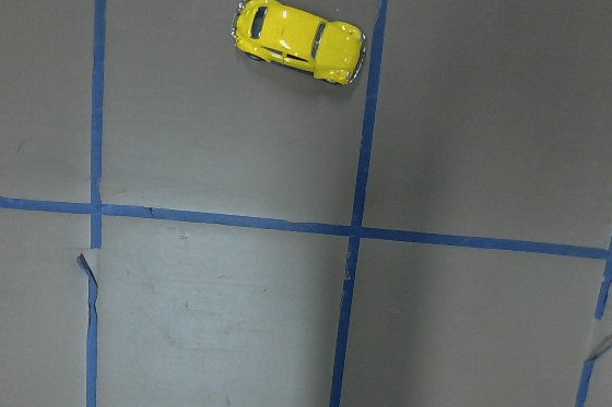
| the car long side | 4.5 inches |
| the car camera distance | 16.2 inches |
